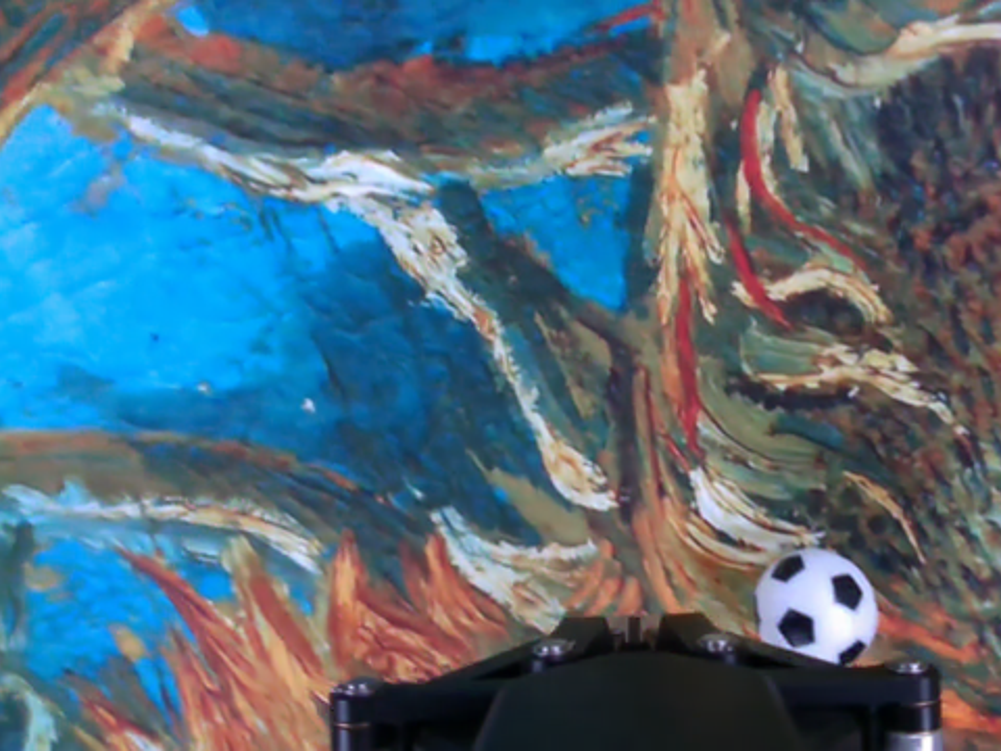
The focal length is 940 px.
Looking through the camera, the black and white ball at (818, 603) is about 25.1 cm away.
